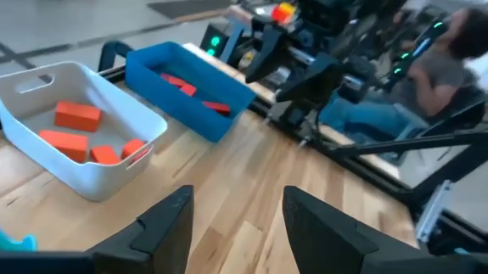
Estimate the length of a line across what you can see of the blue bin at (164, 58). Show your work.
Physical size ~ 27.2 cm
Edges: (130, 51), (236, 118)
Apparent size = sqrt((236 - 130)**2 + (118 - 51)**2) = 125 px
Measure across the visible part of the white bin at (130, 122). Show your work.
Physical size ~ 15.9 cm
Edges: (40, 165), (101, 77)
Apparent size = sqrt((101 - 40)**2 + (165 - 77)**2) = 107 px
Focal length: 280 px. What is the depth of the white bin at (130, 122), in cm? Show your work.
Depth = focal length * physical size / apparent size = 280 * 15.9 / 107 = 41.6 cm
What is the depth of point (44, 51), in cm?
199.3
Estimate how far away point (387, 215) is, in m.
0.62
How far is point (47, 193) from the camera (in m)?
0.34
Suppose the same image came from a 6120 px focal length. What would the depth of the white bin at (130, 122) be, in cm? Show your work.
Depth = focal length * physical size / apparent size = 6120 * 15.9 / 107 = 909.4 cm
